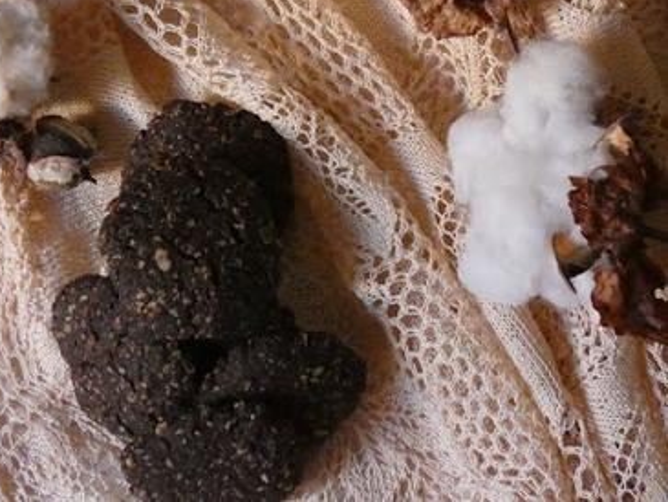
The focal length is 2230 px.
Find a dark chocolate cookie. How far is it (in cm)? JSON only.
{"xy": [193, 253], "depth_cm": 60.9}
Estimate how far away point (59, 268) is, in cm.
66.0
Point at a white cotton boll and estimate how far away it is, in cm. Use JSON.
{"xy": [526, 174], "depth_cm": 60.6}
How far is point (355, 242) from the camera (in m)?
0.647
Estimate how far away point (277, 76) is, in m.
0.650
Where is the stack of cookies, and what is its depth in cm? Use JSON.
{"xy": [204, 317], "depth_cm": 60.7}
